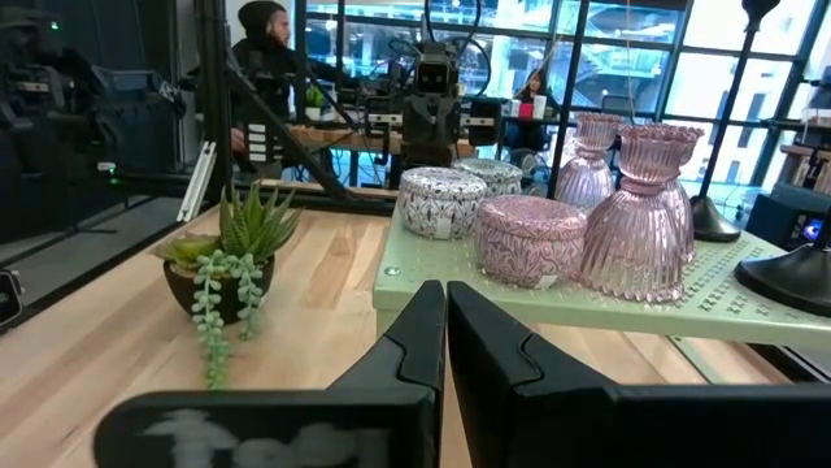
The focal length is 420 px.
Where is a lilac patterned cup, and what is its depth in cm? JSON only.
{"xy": [529, 229], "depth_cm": 22.1}
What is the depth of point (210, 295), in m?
0.366
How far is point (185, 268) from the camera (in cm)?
38.1
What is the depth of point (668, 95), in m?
4.522
